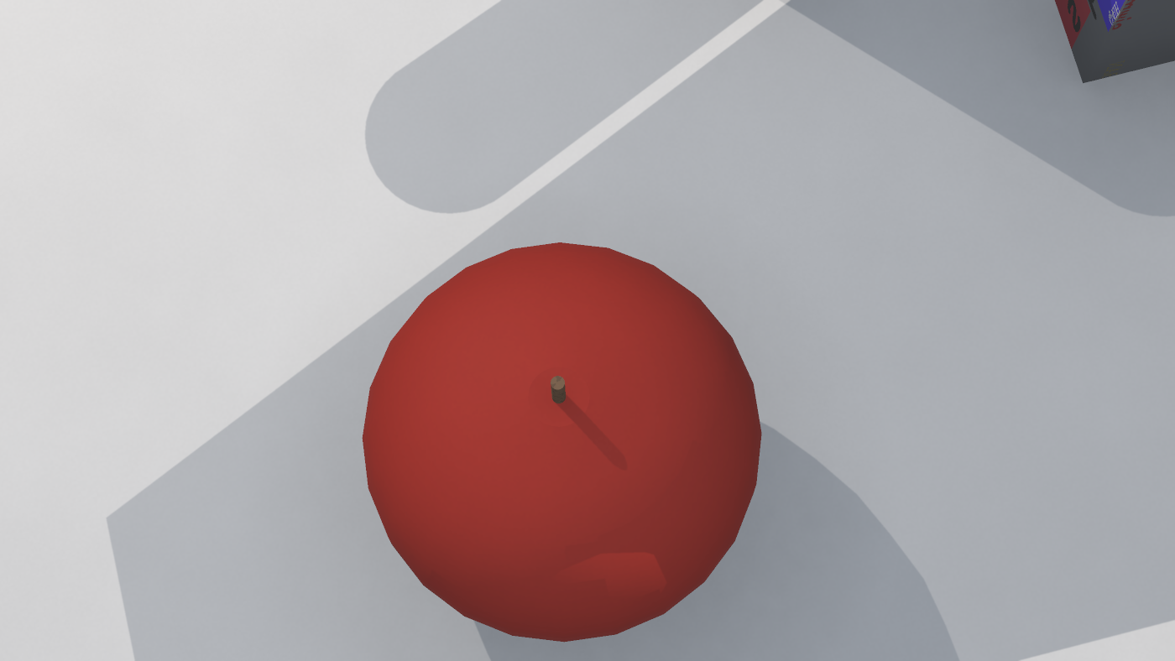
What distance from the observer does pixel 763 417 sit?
18.93 inches

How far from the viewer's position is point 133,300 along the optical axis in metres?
0.49

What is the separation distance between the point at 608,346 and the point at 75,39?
0.539 ft

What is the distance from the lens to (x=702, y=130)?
49.9 centimetres

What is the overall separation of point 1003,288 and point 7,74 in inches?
8.81

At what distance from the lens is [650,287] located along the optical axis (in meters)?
0.43

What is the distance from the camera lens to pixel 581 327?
414 millimetres

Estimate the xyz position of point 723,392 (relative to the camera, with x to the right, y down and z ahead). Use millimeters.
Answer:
(25, 11, 422)

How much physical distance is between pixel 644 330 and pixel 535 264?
0.084ft

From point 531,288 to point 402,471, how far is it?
0.136 feet

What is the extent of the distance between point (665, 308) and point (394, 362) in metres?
0.05

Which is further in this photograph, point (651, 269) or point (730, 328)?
point (730, 328)

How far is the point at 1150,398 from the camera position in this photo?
48.1 centimetres

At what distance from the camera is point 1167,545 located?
473 millimetres

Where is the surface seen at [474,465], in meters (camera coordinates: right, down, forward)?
(-0.020, 0.024, 0.410)

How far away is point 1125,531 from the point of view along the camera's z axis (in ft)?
1.55

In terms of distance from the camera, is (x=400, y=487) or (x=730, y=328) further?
(x=730, y=328)

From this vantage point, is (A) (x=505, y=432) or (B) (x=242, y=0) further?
(B) (x=242, y=0)

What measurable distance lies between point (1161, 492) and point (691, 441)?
0.393 ft

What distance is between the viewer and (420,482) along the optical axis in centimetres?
41.6

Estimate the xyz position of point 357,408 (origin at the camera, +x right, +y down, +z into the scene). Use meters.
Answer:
(-0.049, 0.016, 0.482)
